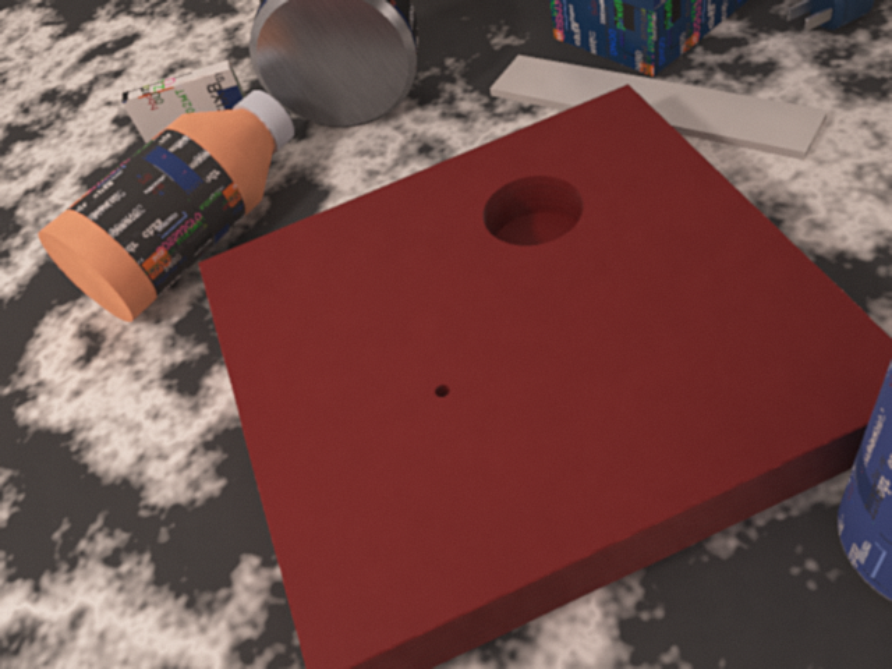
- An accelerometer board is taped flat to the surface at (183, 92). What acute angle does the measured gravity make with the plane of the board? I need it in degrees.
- around 0°
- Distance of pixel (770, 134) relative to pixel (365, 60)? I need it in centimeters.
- around 19.9 cm
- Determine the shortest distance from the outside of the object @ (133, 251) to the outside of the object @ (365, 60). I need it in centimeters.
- around 1.0 cm
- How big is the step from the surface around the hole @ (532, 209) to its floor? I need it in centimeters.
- around 2.2 cm
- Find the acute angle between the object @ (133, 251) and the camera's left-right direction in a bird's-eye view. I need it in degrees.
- around 53°
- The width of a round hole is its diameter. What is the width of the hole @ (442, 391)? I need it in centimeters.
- around 0.6 cm
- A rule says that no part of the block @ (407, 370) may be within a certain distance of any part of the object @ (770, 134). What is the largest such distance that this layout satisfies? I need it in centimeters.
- around 0.5 cm
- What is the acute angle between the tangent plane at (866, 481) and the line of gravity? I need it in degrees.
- around 0°
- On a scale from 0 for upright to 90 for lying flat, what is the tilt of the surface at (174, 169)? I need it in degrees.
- around 58°
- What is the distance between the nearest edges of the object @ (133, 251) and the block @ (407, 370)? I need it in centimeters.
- around 1.7 cm
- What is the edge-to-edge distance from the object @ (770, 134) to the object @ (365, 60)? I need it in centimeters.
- around 4.2 cm
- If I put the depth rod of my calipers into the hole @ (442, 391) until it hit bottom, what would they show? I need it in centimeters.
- around 0.6 cm
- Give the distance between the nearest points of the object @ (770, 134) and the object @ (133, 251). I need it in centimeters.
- around 10.7 cm
